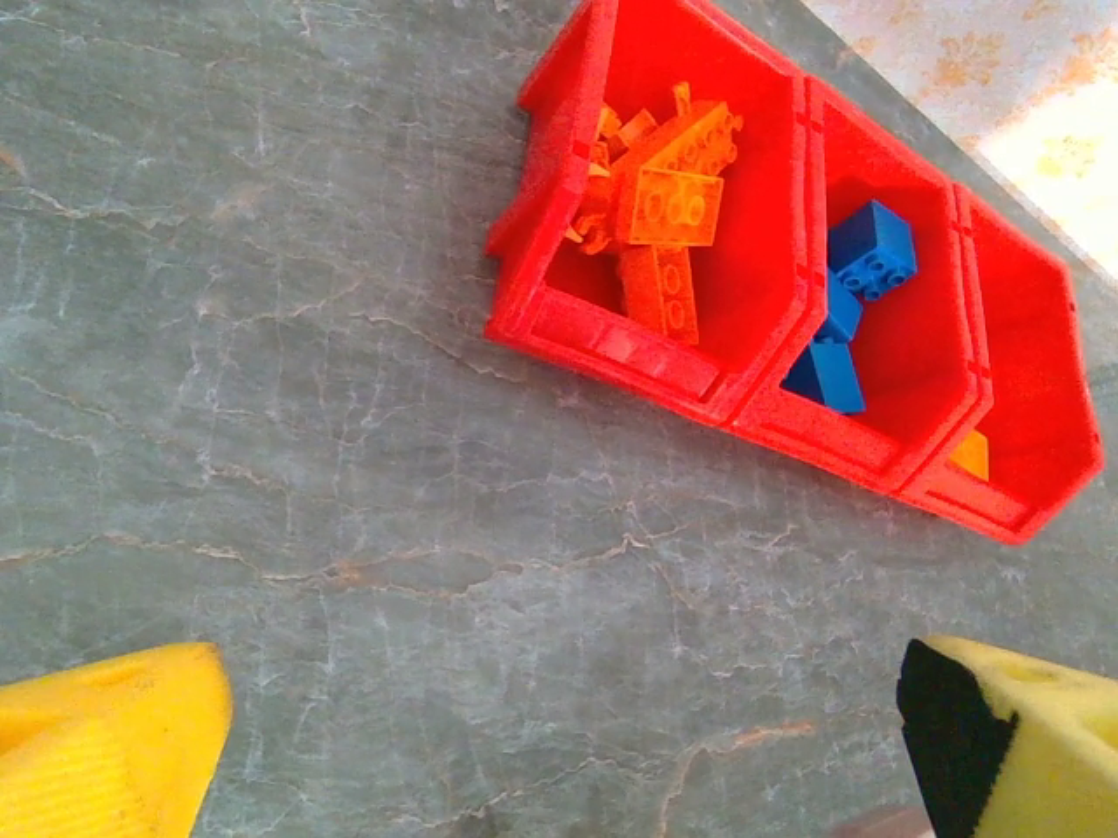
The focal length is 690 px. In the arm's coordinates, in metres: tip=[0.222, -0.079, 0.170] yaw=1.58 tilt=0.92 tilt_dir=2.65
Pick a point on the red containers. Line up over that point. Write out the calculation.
Red containers: at (629, 341)
Going straight down, the gripper lands at: (302, 660)
Gap right in the picture: about 0.109 m
Gap up in the picture: about 0.124 m
Picture right, in the arm's axes = (cos(yaw), sin(yaw)) = (cos(1.58), sin(1.58)) = (-0.009, 1.000)
Picture up, in the arm's axes = (-sin(yaw), cos(yaw)) = (-1.000, -0.009)
Move = gap right * picture right + gap up * picture up = 0.109 * (-0.009, 1.000) + 0.124 * (-1.000, -0.009) = (-0.125, 0.108) m
Goal = tip + move = (0.222, -0.079) + (-0.125, 0.108) = (0.097, 0.029) m
Length of the move = sqrt((-0.125)^2 + 0.108^2) = 0.165 m
Lined up before moving (within 0.02 m)? 0.165 >= 0.02, so no
